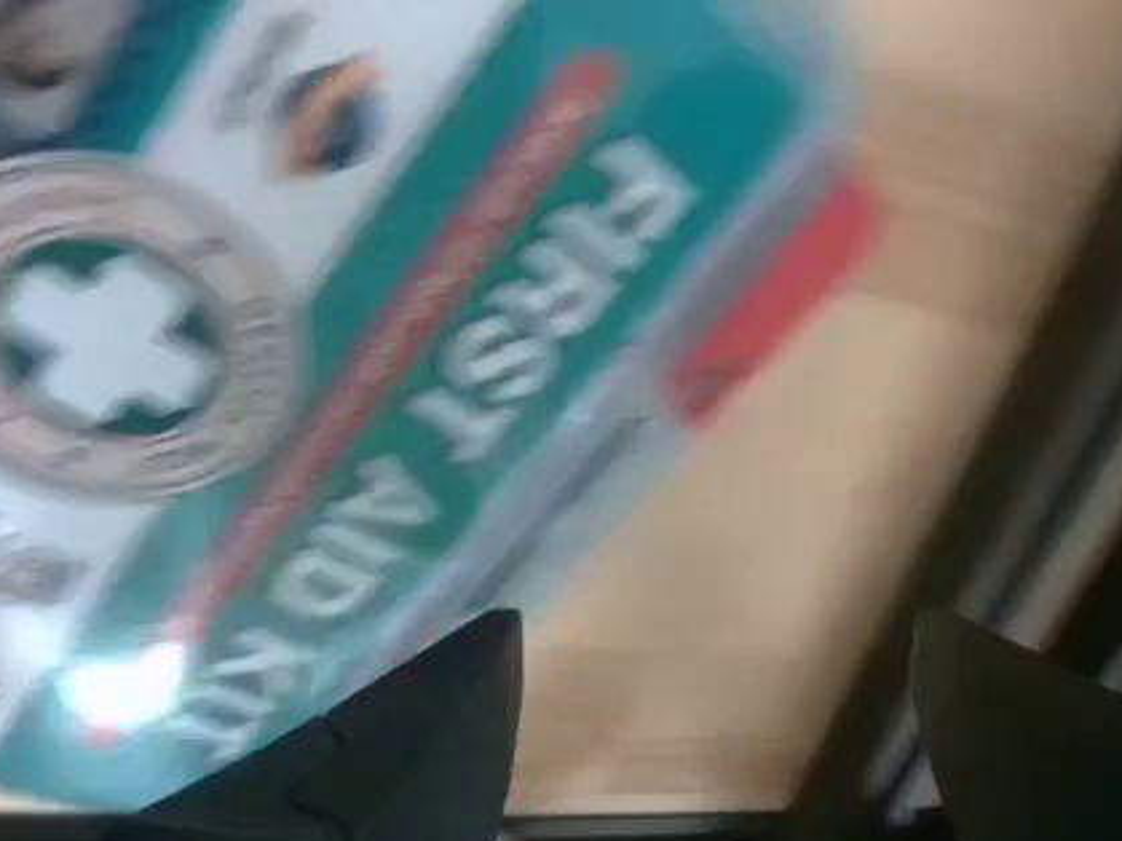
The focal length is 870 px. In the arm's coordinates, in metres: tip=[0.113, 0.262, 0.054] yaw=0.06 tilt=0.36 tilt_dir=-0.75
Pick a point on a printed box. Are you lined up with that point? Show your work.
Printed box: at (660, 403)
Where the gripper would land: (601, 384)
Error right in the picture ≈ 0.012 m
Error up in the picture ≈ -0.006 m
Picture right, in the arm's axes = (cos(yaw), sin(yaw)) = (cos(0.06), sin(0.06)) = (0.998, 0.060)
Picture up, in the arm's axes = (-sin(yaw), cos(yaw)) = (-0.060, 0.998)
Move = error right * picture right + error up * picture up = 0.012 * (0.998, 0.060) + (-0.006) * (-0.060, 0.998) = (0.012, -0.005) m
New position = tip + move = (0.113, 0.262) + (0.012, -0.005) = (0.125, 0.257) m
Distance to move = sqrt(0.012^2 + (-0.005)^2) = 0.013 m
Lined up (within 0.02 m)? 0.013 < 0.02, so yes
